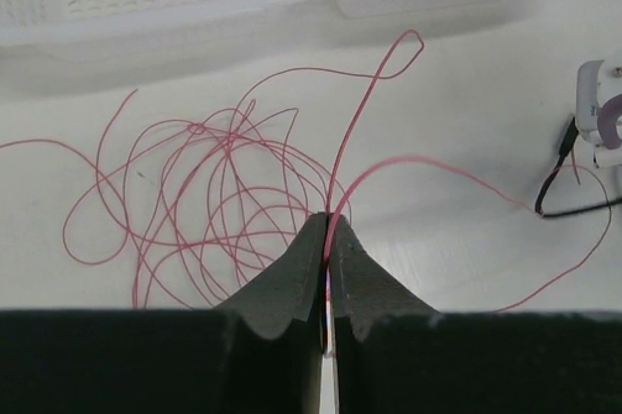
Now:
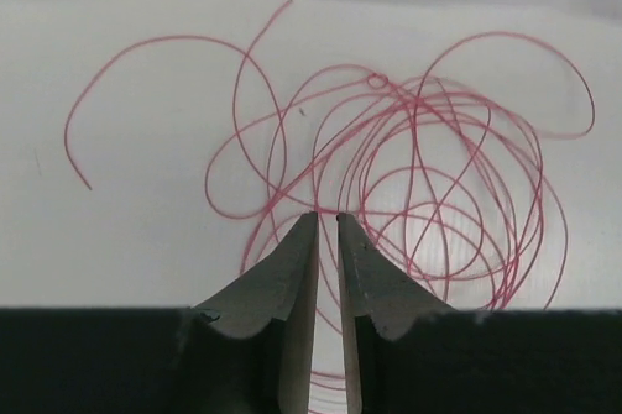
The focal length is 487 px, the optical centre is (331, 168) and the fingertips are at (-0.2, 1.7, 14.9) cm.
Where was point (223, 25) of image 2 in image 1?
[53, 125]
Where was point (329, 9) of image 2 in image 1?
[139, 91]
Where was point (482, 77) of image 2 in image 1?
[272, 110]
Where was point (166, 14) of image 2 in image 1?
[0, 129]
